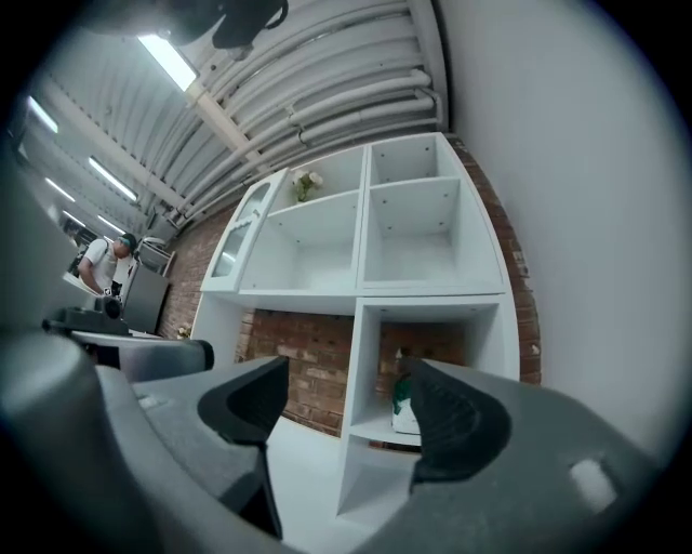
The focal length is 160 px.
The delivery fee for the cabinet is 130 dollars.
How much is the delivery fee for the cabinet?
The delivery fee for the cabinet is 130 dollars.

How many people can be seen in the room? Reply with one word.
One

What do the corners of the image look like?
The corners are dark because the wide, fisheye-style view fades to black there.

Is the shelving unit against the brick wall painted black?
No, the shelving unit is white.

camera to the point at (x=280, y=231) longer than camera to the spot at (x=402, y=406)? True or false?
True.

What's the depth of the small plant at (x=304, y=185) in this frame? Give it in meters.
Roughly 0.706 m.

